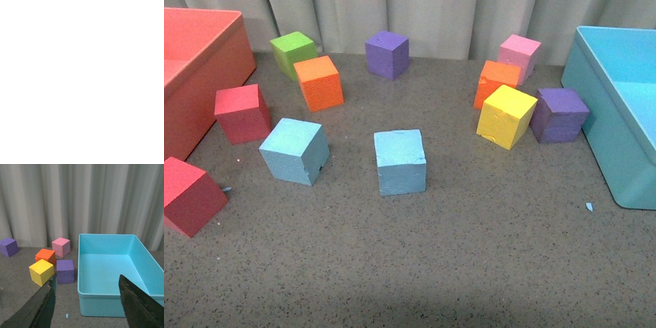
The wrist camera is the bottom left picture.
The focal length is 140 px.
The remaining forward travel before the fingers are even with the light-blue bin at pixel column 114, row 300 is 13.7 centimeters.
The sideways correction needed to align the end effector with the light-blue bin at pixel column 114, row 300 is 8.7 centimeters to the right.
